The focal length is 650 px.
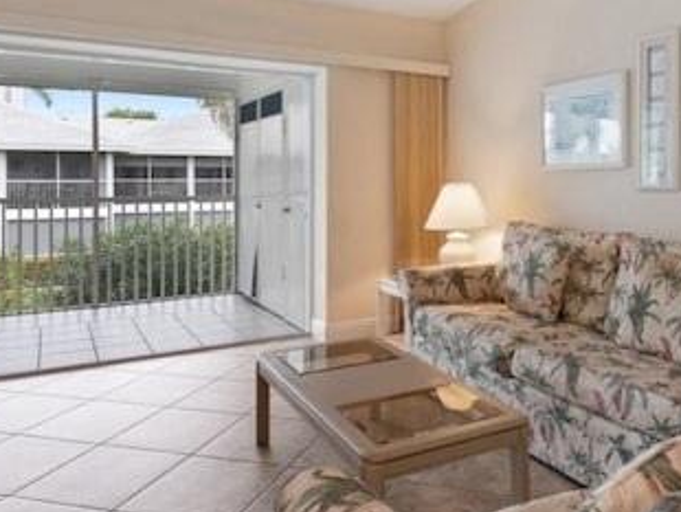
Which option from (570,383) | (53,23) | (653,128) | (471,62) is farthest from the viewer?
(471,62)

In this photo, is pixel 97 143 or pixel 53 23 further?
pixel 97 143

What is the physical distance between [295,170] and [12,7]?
2.13 meters

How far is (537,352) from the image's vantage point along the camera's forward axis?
2.67 metres

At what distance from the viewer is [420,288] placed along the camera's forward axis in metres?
3.55

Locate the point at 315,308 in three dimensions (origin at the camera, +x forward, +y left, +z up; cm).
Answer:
(474, 14, -35)

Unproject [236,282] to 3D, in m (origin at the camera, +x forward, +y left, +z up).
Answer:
(6.54, 0.95, -0.21)

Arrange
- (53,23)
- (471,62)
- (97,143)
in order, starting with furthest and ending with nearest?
(97,143), (471,62), (53,23)

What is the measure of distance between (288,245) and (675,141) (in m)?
3.10

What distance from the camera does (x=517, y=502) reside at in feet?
6.94

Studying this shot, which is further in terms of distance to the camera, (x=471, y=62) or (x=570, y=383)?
(x=471, y=62)

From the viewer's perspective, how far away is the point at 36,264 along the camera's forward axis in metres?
5.88

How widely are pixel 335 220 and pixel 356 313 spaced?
0.68 meters

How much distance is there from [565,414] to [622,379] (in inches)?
12.3

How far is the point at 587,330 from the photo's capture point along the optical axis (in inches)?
118

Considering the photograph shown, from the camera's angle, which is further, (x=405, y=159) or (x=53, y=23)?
(x=405, y=159)

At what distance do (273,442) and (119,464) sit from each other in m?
0.60

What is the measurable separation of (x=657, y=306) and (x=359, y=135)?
2.48 metres

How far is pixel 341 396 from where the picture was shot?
2.30 m

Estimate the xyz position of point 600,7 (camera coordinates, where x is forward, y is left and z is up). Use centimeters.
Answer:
(325, -143, 136)

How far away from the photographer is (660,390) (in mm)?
2155

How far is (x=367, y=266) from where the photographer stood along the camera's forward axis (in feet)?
15.3

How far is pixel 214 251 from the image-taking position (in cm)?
646
